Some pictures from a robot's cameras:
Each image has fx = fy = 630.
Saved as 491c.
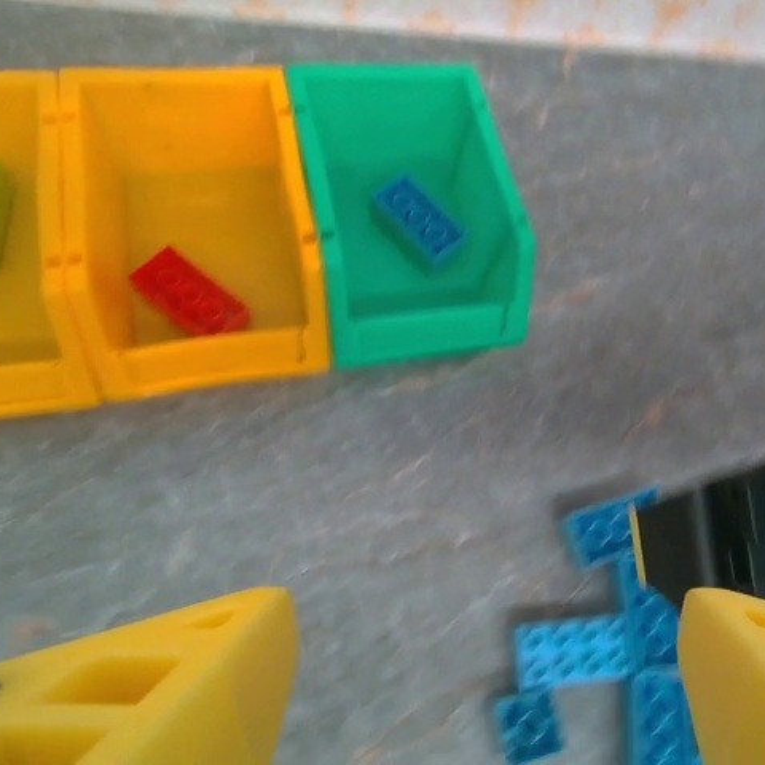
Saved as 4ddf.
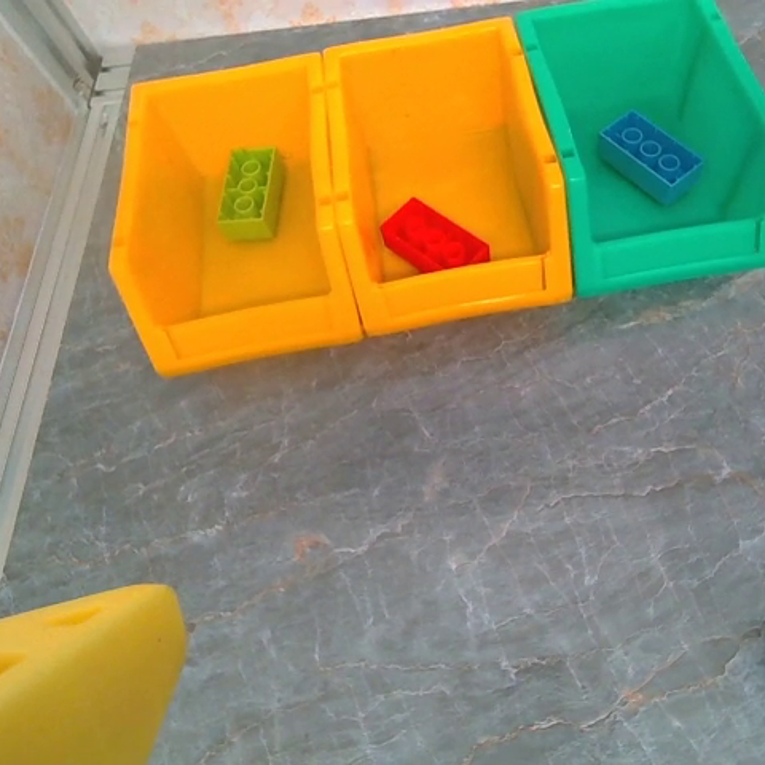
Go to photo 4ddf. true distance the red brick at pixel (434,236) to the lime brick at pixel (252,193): 5 inches
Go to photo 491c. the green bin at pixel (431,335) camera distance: 15 inches
